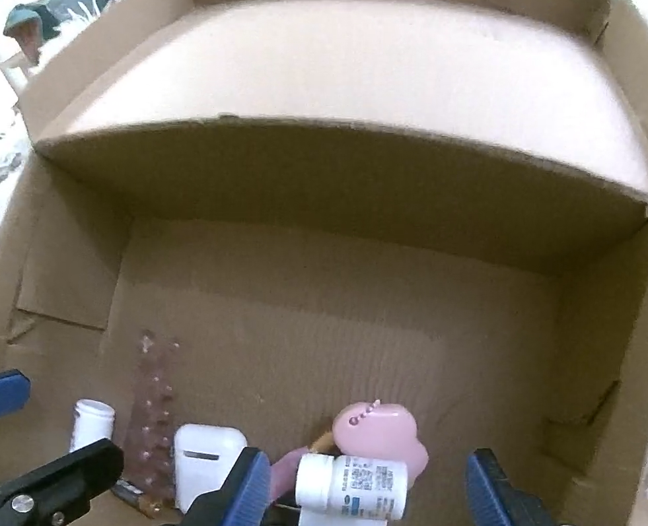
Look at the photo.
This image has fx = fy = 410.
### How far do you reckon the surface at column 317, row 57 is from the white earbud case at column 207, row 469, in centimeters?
20.0

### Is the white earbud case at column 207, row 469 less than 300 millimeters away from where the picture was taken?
Yes

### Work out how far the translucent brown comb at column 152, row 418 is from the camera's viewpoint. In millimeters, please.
213

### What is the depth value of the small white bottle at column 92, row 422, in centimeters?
19.8

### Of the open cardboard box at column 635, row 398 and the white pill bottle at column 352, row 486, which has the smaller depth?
open cardboard box

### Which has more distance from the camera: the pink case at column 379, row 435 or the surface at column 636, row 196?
pink case at column 379, row 435

